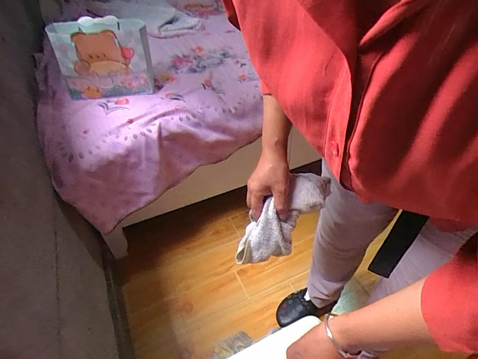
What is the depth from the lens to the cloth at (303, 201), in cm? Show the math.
Edges: (313, 173), (251, 263)
Physical span parallel to the image plane ~ 19.4 cm
Span in the image = sqrt((313 - 251)**2 + (263 - 173)**2) = 109 px
Focal length ~ 300 px
Distance = focal length * physical span / span in the image = 300 * 19.4 / 109 = 53.4 cm
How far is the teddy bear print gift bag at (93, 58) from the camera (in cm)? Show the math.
Edges: (54, 55), (150, 55)
Physical span parallel to the image plane ~ 28.1 cm
Span in the image = 150 - 54 = 96 px
Distance = focal length * physical span / span in the image = 300 * 28.1 / 96 = 87.8 cm
